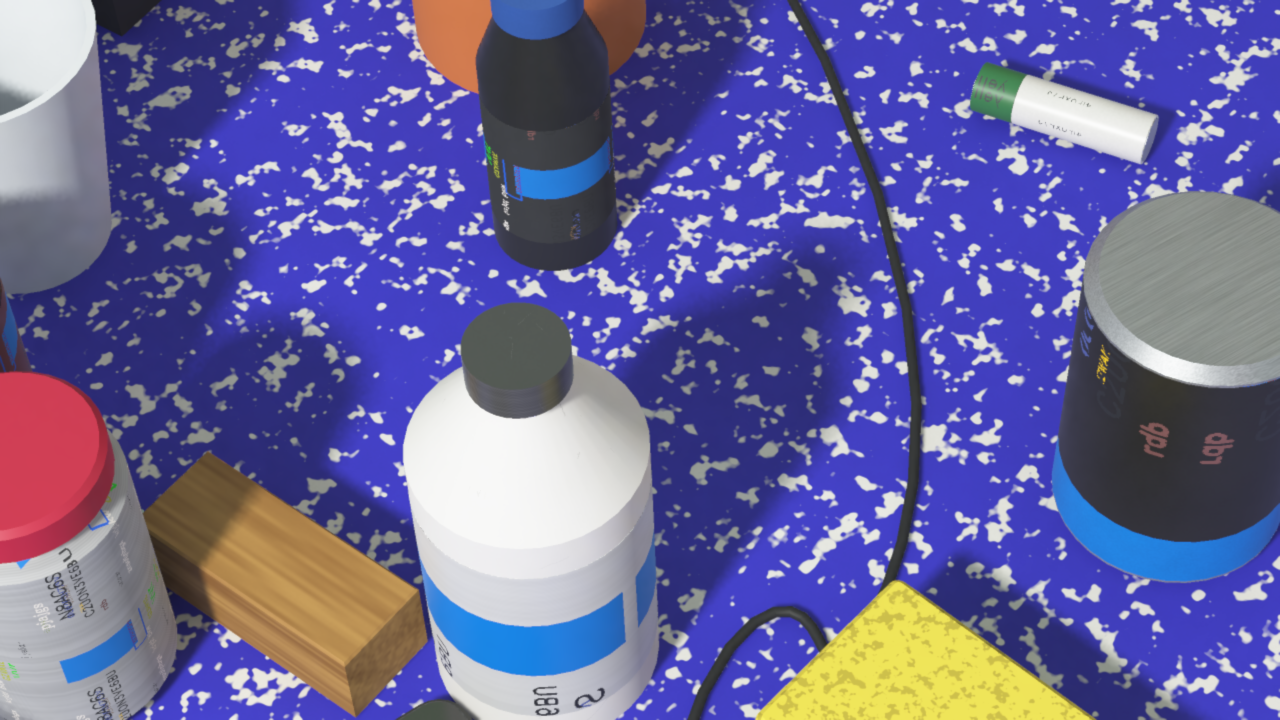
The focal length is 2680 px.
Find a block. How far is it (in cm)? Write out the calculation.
Position in the image: (285, 583)
Edge pixels: (160, 497), (404, 665)
Size in pixels = √((404 - 160)² + (665 - 497)²) = 296 px
Actual size ≈ 9.4 cm
Distance = focal length × actual size / size in pixels = 2680 × 9.4 / 296 = 85.1 cm
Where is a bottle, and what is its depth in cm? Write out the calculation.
Position in the image: (547, 132)
Edge pixels: (484, 138), (612, 130)
Size in pixels = √((612 - 484)² + (138 - 130)²) = 128 px
Actual size ≈ 4.3 cm
Distance = focal length × actual size / size in pixels = 2680 × 4.3 / 128 = 90.0 cm
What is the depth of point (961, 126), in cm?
96.9
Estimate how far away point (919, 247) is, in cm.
93.5
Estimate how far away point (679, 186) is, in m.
0.956
